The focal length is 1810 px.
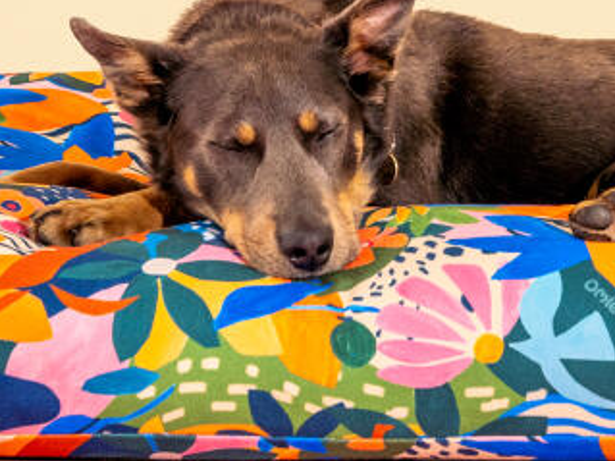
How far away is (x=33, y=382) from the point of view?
120 inches

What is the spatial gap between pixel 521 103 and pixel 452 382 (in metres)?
1.34

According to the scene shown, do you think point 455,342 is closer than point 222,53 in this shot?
Yes

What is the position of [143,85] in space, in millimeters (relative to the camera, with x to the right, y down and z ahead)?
(-333, -294, 3668)

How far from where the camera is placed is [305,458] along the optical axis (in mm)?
3119

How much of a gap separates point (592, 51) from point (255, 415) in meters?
1.71

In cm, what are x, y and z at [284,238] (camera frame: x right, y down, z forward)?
(-4, 1, 314)

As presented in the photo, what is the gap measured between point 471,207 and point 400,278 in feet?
2.03

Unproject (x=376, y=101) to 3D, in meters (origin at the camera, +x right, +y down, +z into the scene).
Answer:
(0.14, -0.27, 3.72)

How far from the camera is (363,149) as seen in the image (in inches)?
145

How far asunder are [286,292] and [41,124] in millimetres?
2012

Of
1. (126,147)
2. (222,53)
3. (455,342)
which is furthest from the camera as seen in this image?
(126,147)

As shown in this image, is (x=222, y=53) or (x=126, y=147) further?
(x=126, y=147)

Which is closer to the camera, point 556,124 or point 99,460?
point 99,460

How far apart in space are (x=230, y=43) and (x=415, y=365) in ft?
3.10

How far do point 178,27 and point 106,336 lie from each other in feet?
3.95

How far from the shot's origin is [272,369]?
3033 mm

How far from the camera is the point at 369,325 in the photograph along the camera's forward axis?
10.0ft

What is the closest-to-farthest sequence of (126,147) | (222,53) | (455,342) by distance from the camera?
(455,342) → (222,53) → (126,147)

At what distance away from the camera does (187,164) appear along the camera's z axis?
354cm

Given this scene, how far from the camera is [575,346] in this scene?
302cm

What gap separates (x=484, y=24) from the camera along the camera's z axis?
4454mm

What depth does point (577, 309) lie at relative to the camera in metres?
3.04
